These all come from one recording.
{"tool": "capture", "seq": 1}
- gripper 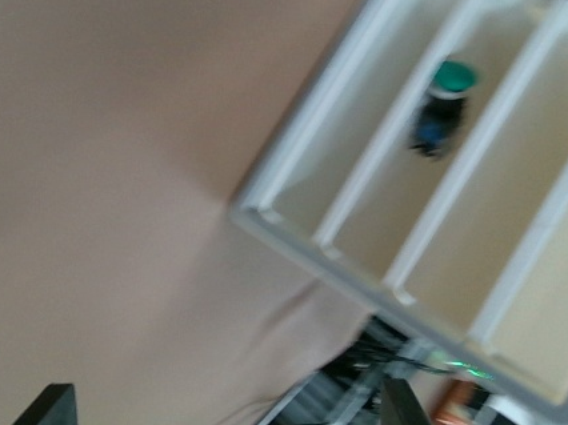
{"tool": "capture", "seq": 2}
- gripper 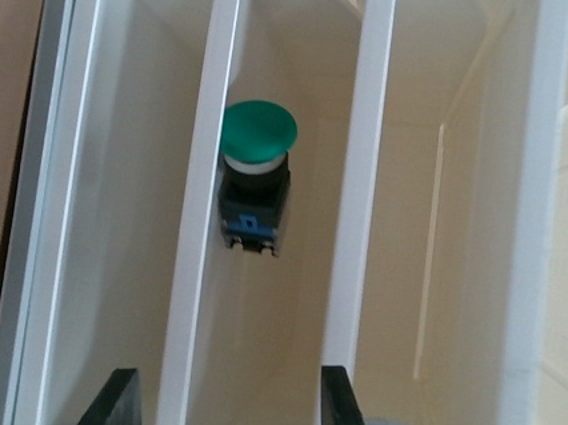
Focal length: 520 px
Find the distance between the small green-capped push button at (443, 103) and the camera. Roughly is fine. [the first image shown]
42 cm
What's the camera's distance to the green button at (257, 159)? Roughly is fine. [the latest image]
22 cm
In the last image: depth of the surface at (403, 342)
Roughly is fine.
49 cm
